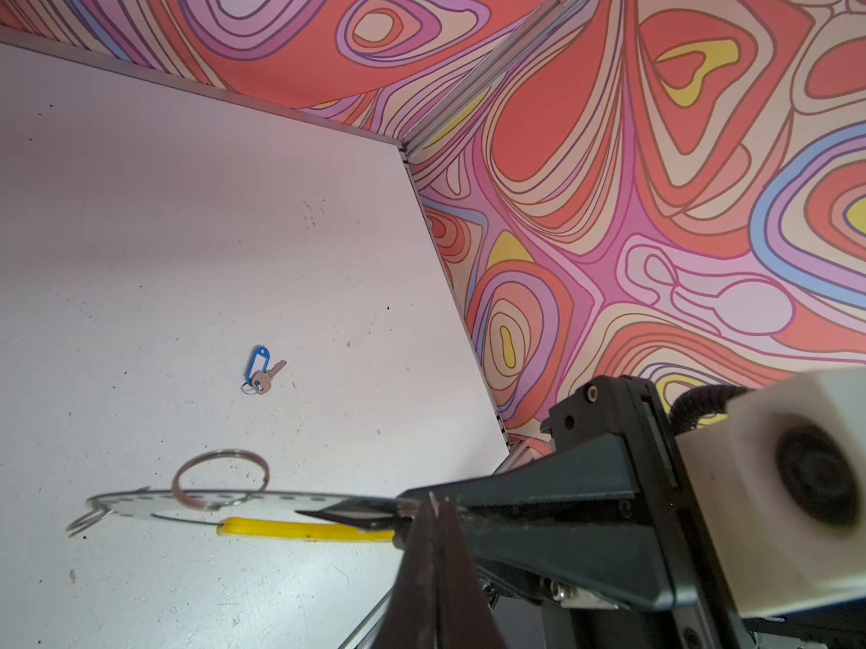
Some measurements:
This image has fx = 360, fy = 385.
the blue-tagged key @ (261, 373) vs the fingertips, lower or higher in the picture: higher
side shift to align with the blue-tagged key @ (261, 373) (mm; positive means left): +215
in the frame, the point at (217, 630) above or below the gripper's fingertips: below
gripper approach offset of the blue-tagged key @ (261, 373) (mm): 326
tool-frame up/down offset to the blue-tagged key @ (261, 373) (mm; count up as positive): -179
